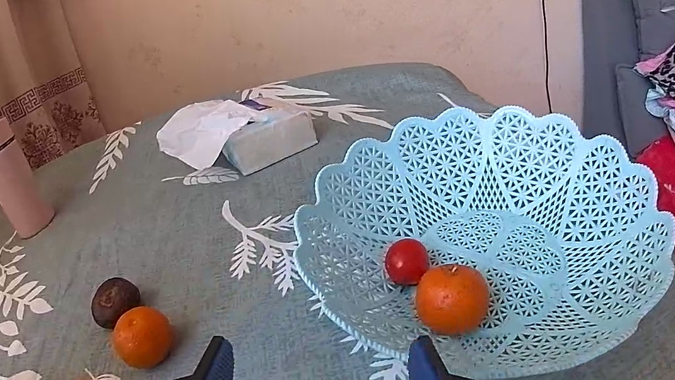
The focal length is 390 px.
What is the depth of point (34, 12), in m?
0.739
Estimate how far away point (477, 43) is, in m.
1.061
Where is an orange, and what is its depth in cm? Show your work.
Location: (453, 293)
Edge pixels: (452, 264), (452, 334)
Size in the image = 334 - 264 = 70 px
True size ≈ 3.5 cm
Depth = focal length × true size / size in the image = 390 × 3.5 / 70 = 19.5 cm
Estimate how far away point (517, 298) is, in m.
0.199
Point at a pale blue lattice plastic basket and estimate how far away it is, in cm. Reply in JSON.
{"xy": [565, 231], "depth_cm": 21.8}
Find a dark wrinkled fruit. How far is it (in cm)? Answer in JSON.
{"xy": [117, 296], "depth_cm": 25.4}
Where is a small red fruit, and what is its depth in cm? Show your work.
Location: (407, 259)
Edge pixels: (406, 238), (406, 285)
Size in the image = 285 - 238 = 47 px
True size ≈ 2.7 cm
Depth = focal length × true size / size in the image = 390 × 2.7 / 47 = 22.4 cm
